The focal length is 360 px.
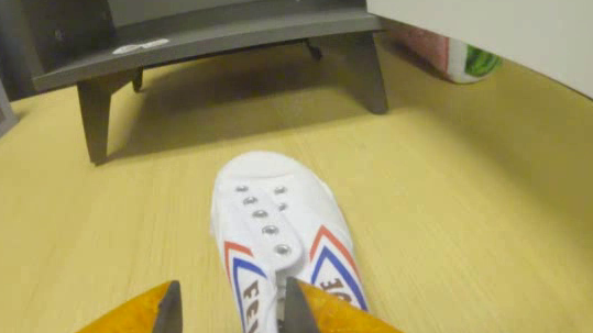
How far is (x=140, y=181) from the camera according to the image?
33.7 cm

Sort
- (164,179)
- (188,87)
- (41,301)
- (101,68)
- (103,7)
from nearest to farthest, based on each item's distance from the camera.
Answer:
(41,301), (101,68), (164,179), (103,7), (188,87)

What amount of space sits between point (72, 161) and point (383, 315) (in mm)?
388

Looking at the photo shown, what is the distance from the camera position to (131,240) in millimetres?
264

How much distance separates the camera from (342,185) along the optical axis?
314 millimetres

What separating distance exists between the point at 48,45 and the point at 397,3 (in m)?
0.330

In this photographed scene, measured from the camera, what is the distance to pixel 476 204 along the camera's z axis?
27.8 cm

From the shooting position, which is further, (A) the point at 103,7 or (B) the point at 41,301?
(A) the point at 103,7

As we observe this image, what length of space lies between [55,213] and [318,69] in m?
0.445

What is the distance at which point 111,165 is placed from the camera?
36.5 cm

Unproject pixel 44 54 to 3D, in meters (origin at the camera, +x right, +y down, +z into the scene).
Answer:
(-0.238, -0.123, 0.268)

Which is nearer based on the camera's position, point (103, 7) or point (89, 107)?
point (89, 107)

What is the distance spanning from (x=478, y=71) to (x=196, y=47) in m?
0.385

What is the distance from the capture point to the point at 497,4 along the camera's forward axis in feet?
0.542

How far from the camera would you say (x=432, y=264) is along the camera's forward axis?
23.4 centimetres

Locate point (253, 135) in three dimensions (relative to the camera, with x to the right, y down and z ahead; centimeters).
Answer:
(-4.7, -3.9, 39.9)

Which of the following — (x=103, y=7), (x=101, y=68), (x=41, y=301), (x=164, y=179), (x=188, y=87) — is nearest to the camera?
(x=41, y=301)

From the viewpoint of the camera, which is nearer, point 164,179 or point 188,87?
point 164,179

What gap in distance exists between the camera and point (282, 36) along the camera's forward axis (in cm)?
29.9

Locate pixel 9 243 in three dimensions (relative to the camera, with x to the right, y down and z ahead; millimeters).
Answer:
(-263, 89, 252)

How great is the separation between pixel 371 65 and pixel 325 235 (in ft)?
0.812

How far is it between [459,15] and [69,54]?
374mm

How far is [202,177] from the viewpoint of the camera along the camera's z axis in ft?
1.114
